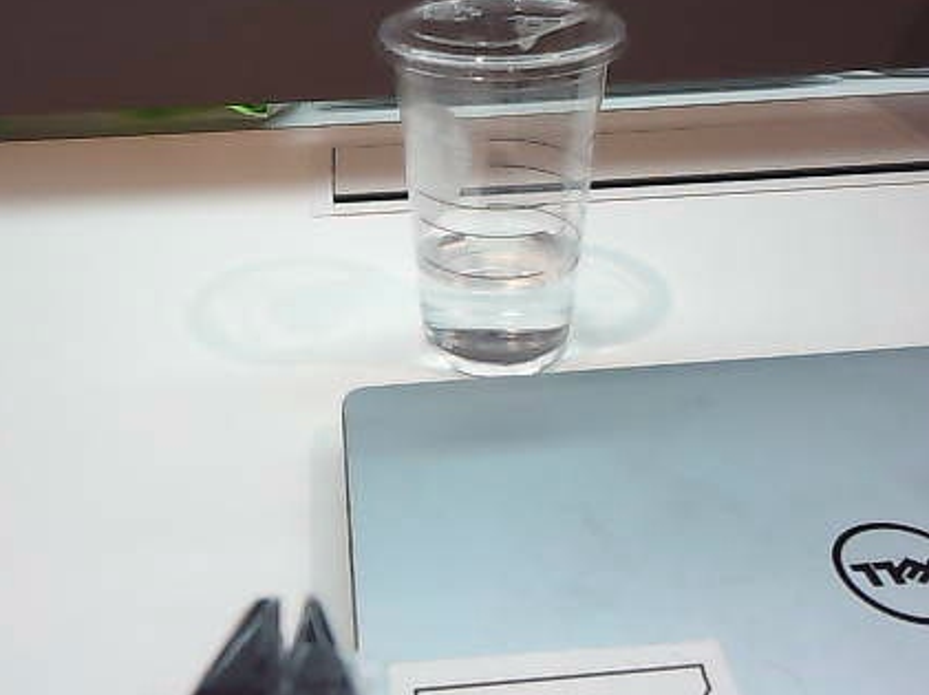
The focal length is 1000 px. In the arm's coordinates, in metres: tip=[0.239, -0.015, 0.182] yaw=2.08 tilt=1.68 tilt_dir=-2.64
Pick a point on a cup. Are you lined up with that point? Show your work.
Cup: pixel (499, 179)
Spot straight below the gripper: below the image
Gap right in the image: about 0.049 m
Gap up in the image: about 0.283 m
Image right, in the arm's axes = (cos(yaw), sin(yaw)) = (cos(2.08), sin(2.08)) = (-0.487, 0.873)
Image up, in the arm's axes = (-sin(yaw), cos(yaw)) = (-0.873, -0.487)
Move = gap right * image right + gap up * image up = 0.049 * (-0.487, 0.873) + 0.283 * (-0.873, -0.487) = (-0.271, -0.095) m
Target = tip + move = (0.239, -0.015) + (-0.271, -0.095) = (-0.032, -0.110) m
Distance to move = sqrt((-0.271)^2 + (-0.095)^2) = 0.287 m
Lined up (within 0.02 m)? 0.287 >= 0.02, so no
